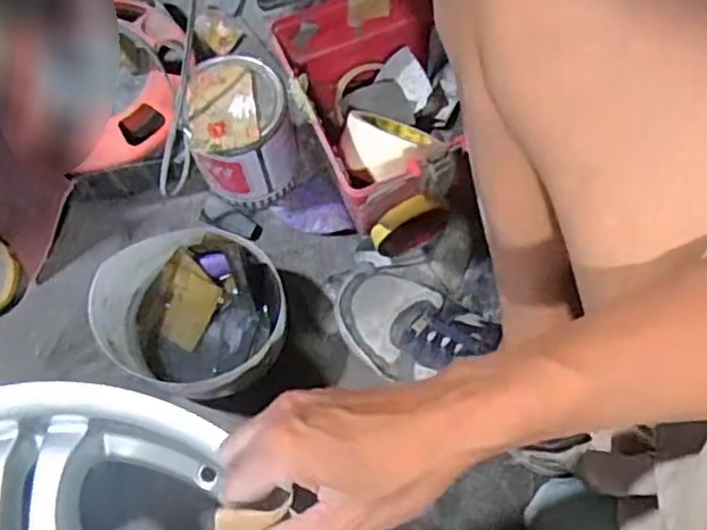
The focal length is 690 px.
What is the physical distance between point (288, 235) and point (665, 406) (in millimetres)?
466

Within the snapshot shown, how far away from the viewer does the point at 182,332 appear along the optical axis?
640 mm

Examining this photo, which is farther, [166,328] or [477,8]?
[166,328]

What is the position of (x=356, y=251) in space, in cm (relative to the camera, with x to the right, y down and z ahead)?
(0.3, -1.3, 69.7)

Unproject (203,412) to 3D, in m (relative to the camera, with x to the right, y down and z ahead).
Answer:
(-0.145, 0.142, 0.660)

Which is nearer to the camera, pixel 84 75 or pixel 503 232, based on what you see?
pixel 503 232

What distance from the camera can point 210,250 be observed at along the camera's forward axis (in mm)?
658

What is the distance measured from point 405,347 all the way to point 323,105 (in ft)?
0.89

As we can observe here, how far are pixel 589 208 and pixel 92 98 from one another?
1.728ft

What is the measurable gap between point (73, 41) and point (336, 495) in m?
0.56

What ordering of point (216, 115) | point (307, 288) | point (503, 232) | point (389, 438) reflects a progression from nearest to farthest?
point (389, 438) → point (503, 232) → point (216, 115) → point (307, 288)

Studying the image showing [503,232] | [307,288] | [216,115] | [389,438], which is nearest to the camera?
[389,438]

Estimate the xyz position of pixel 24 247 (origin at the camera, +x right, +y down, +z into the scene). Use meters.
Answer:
(-0.329, -0.018, 0.685)

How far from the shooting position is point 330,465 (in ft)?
1.08

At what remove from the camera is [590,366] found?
1.006 ft

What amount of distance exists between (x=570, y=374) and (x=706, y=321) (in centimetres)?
6.1

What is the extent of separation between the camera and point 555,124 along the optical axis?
1.097ft

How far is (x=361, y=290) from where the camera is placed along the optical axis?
2.105ft

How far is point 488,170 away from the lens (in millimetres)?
411

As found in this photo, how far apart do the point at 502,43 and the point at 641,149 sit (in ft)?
0.27

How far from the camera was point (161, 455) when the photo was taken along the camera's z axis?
1.609 ft

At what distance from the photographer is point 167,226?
0.72 meters

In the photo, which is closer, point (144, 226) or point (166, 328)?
point (166, 328)
